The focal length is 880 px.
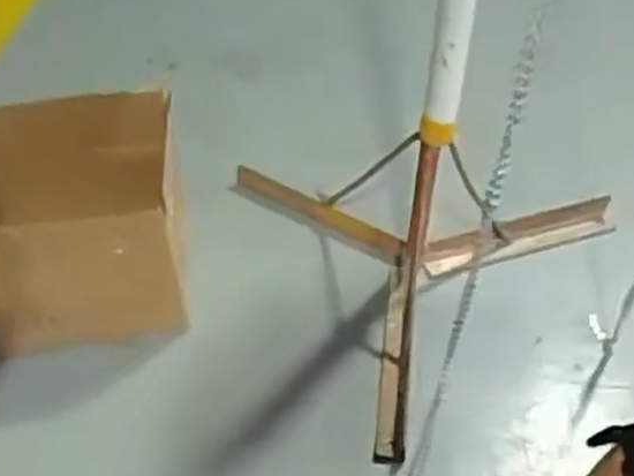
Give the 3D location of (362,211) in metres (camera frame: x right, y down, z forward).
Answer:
(0.068, -0.040, 1.328)

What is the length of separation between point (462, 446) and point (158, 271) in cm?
44.2

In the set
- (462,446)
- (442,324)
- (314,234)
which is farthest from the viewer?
(314,234)

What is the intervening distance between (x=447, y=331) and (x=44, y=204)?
2.028 feet

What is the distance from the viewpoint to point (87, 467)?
1.053 m

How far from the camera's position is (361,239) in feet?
4.484

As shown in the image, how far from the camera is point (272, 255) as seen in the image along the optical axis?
4.407 feet

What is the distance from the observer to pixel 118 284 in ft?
3.651

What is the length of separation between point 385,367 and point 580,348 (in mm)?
273

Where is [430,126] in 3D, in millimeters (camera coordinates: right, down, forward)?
(140, -138, 1094)

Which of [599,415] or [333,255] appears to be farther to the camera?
[333,255]

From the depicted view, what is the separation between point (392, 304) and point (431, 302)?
5.8 centimetres

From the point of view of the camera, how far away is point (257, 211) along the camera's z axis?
1.353 m

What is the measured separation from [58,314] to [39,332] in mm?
55

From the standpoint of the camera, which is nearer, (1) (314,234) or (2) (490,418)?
(2) (490,418)

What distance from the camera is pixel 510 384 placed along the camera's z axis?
1.164m

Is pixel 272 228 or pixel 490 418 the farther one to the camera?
pixel 272 228

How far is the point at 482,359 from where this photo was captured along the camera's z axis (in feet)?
3.872

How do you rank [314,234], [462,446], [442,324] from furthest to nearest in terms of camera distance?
[314,234]
[442,324]
[462,446]

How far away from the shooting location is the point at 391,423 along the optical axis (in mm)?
1131

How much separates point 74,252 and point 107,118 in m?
0.249

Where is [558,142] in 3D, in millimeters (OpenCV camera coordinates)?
(341, -135, 1257)

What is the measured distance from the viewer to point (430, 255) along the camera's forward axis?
1296 mm
